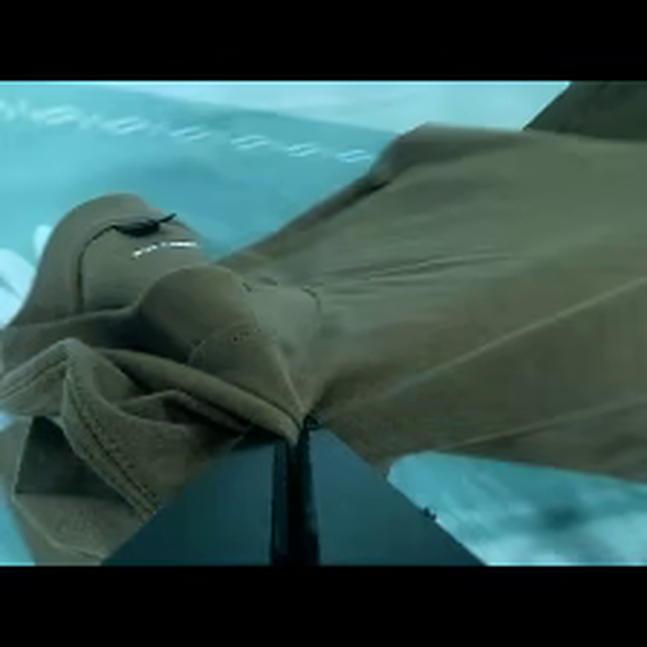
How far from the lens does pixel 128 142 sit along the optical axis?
1.223ft

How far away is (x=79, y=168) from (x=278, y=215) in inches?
4.55

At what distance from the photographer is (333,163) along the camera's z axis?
433 millimetres

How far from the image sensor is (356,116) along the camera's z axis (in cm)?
44.4

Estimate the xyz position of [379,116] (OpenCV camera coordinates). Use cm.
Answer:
(5.1, -14.2, 45.2)

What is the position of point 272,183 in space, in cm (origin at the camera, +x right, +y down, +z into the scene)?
(-1.7, -9.0, 41.2)

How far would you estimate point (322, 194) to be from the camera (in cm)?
42.7

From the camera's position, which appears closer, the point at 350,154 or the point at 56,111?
the point at 56,111

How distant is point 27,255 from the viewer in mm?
343

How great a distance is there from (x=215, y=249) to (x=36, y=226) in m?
0.096

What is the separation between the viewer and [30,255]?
34.4 centimetres

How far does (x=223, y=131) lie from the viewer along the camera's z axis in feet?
1.311

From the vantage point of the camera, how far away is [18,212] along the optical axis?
0.343 metres

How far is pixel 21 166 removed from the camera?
0.346 metres

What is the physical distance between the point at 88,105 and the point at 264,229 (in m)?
0.116

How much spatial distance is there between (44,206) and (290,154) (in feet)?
0.485

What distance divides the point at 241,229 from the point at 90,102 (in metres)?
0.104

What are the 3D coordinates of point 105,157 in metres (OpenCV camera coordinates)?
(-0.104, -0.094, 0.366)

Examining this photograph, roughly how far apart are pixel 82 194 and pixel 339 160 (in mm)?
161

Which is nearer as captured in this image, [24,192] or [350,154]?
[24,192]
